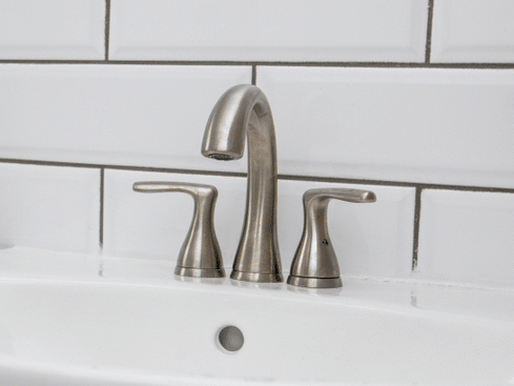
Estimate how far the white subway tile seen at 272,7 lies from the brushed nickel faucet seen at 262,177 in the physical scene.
17.6 centimetres

